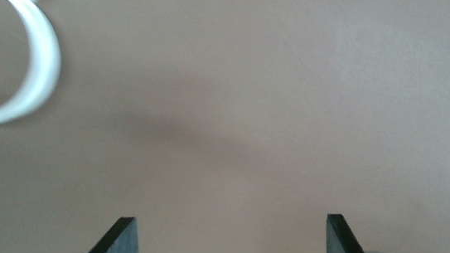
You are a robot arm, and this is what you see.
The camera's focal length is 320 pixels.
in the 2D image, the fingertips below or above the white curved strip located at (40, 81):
below
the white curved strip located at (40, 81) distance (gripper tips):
12.4 in
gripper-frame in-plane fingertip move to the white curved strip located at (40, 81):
left 9.1 in / up 2.6 in
